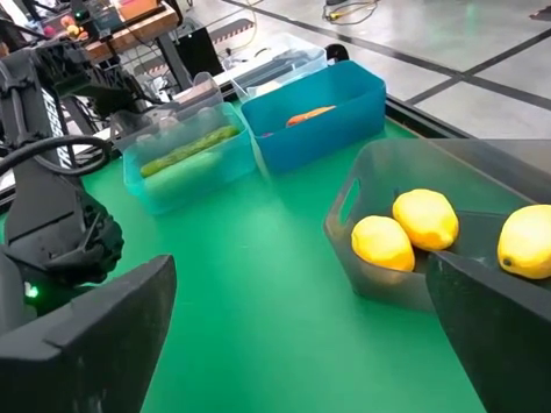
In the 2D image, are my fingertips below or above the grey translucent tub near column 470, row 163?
below
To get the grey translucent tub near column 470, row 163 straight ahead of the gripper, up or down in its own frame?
down
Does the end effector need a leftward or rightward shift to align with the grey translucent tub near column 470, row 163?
right
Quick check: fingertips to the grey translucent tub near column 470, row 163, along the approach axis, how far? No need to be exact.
10 in
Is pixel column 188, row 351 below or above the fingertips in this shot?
below
